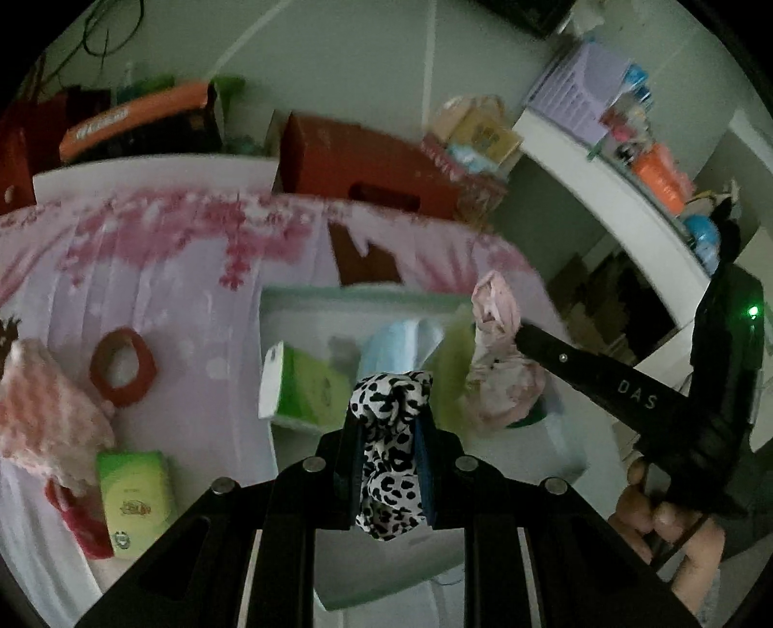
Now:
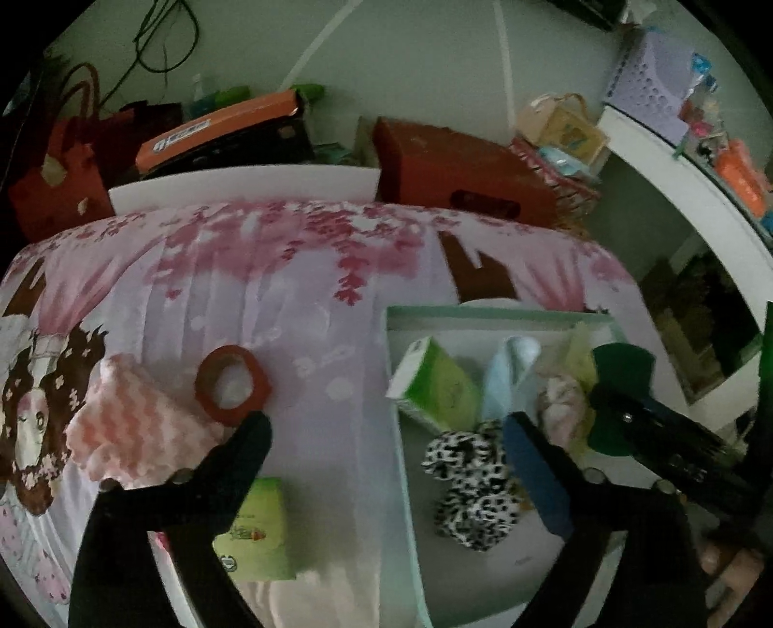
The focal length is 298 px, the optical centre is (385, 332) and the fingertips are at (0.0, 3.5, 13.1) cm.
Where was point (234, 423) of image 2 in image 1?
[123, 402]
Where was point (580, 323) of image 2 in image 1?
[462, 306]
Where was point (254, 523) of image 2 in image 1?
[140, 497]
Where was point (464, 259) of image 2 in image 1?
[350, 247]
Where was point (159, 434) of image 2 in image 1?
[58, 412]
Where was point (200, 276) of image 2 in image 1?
[102, 263]
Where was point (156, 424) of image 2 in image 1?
[56, 403]
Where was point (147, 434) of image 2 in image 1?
[48, 413]
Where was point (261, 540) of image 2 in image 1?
[147, 515]
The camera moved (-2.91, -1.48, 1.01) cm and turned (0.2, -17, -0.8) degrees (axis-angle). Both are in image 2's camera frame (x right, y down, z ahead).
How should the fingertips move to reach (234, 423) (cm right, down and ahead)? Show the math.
Match in image 1: (123, 402)
Lens distortion: too large to triangulate
Depth by eye ≈ 17.2 cm
Right of the camera ≈ -9.9 cm
Down from the camera ≈ 6.0 cm
From the fingertips = (right, down, depth) - fingertips = (-9.9, 6.0, 17.2) - (0.0, 3.5, 13.1) = (-9.9, 2.5, 4.1) cm
Is that point where the fingertips would close? no
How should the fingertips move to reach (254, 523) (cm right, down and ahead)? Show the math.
Match in image 1: (140, 497)
Lens distortion: too large to triangulate
Depth by eye ≈ 12.6 cm
Right of the camera ≈ -7.1 cm
Down from the camera ≈ 10.4 cm
From the fingertips = (right, down, depth) - fingertips = (-7.1, 10.4, 12.6) - (0.0, 3.5, 13.1) = (-7.1, 6.9, -0.5) cm
Is that point where the fingertips would close? no
